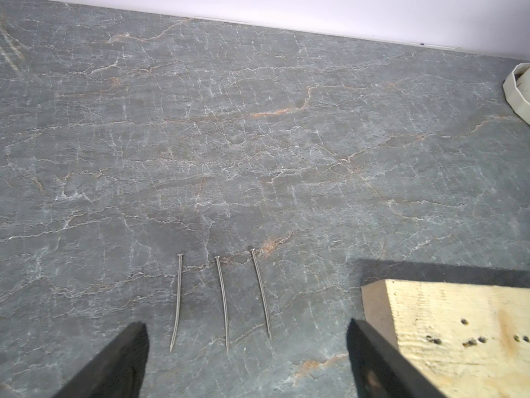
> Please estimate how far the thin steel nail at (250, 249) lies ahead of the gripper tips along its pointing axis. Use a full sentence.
Ignoring sideways offset, the thin steel nail at (250, 249) is ahead of the fingertips along the gripper's pointing direction by 13.2 cm.
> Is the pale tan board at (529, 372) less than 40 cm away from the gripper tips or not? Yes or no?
yes
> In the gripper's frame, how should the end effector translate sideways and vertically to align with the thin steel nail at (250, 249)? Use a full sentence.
To line the gripper up with the thin steel nail at (250, 249) in its own frame, it should move 0.8 cm to the right and 6.3 cm down.
